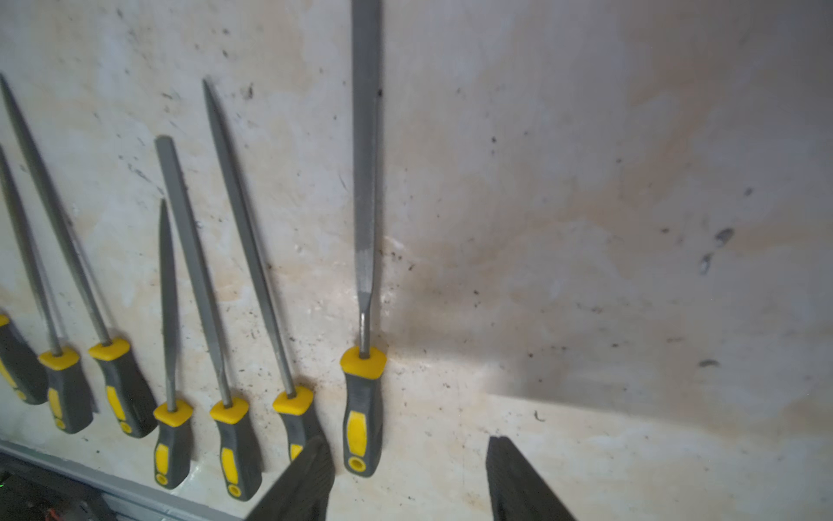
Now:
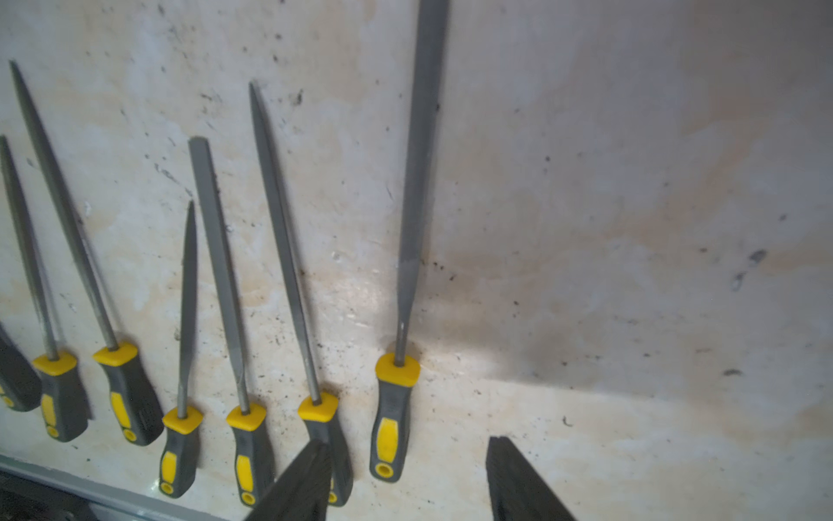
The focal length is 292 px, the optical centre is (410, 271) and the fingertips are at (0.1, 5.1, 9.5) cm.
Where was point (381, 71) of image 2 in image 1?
[324, 59]
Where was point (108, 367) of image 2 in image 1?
[102, 362]
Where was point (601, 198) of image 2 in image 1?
[552, 179]
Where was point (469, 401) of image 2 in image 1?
[439, 395]
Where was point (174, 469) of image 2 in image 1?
[167, 461]
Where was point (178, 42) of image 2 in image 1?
[137, 44]
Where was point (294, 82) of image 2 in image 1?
[244, 76]
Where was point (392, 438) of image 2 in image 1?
[361, 432]
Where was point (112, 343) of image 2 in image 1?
[105, 339]
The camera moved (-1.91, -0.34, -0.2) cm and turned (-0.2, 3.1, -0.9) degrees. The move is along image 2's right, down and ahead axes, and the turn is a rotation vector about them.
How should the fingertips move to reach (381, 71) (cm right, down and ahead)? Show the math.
Same point in image 1: (324, 59)
Lens distortion: small
Without the rotation = (324, 59) rotated by (0.2, -3.1, 0.9) degrees = (310, 52)
Shift in x = 310 − 381 = -71 px
Pixels from centre = 310 − 410 = -100 px
Depth = (focal length × move right − pixels from centre × move ahead) / shift = (292 × (-1.91) − (-100) × (-0.2)) / (-71) = (-557.72 − 20) / (-71) = -577.72 / (-71) = 8.1 cm
Right of the camera ≈ -0.8 cm
Down from the camera ≈ -5.2 cm
From the fingertips = (right, down, depth) − fingertips = (-0.8, -5.2, 8.1) − (0.1, 5.1, 9.5) = (-0.9, -10.3, -1.4) cm
Between the fingers? no
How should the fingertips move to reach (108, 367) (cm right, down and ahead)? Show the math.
Same point in image 1: (102, 362)
Lens distortion: small
Without the rotation = (102, 362) rotated by (0.2, -3.1, 0.9) degrees = (65, 361)
Shift in x = 65 − 108 = -43 px
Pixels from centre = 65 − 410 = -345 px
Depth = (focal length × move right − pixels from centre × move ahead) / shift = (292 × (-1.91) − (-345) × (-0.2)) / (-43) = (-557.72 − 69) / (-43) = -626.72 / (-43) = 14.6 cm
Right of the camera ≈ -15.2 cm
Down from the camera ≈ 4.5 cm
From the fingertips = (right, down, depth) − fingertips = (-15.2, 4.5, 14.6) − (0.1, 5.1, 9.5) = (-15.3, -0.6, 5.1) cm
Between the fingers? no
